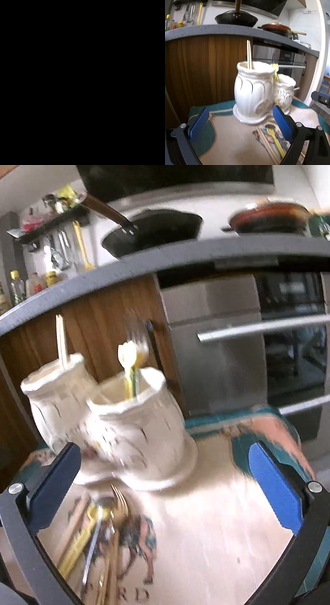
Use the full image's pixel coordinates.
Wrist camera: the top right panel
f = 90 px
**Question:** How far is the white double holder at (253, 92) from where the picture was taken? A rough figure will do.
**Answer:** Approximately 0.17m.

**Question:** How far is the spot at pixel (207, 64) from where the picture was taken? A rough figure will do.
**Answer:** Approximately 0.35m.

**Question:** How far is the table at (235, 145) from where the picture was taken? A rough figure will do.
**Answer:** Approximately 0.15m.

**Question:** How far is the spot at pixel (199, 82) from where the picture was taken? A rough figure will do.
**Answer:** Approximately 0.36m.

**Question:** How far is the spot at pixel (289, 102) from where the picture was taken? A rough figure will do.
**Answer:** Approximately 0.21m.

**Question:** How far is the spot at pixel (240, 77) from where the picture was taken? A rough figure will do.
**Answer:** Approximately 0.18m.

